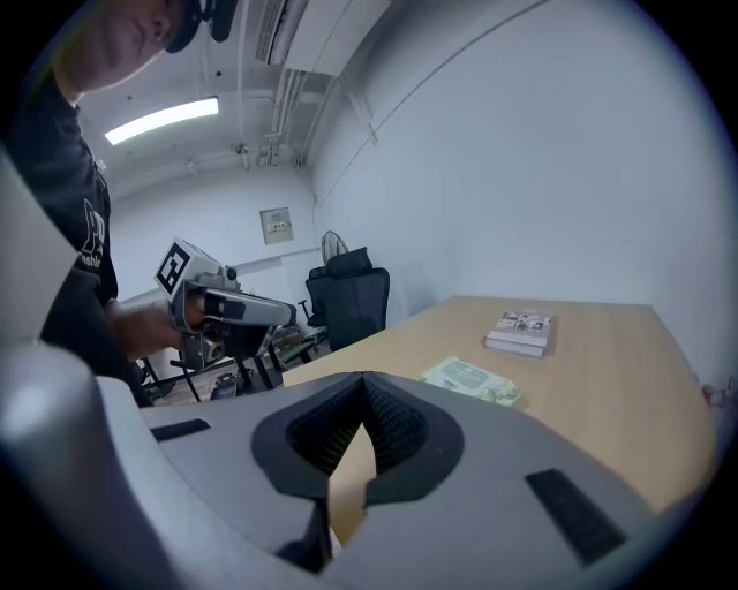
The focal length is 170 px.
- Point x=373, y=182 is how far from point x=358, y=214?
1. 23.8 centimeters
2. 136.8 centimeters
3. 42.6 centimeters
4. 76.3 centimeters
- 3.
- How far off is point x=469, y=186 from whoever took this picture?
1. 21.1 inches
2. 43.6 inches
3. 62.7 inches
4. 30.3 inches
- 4.
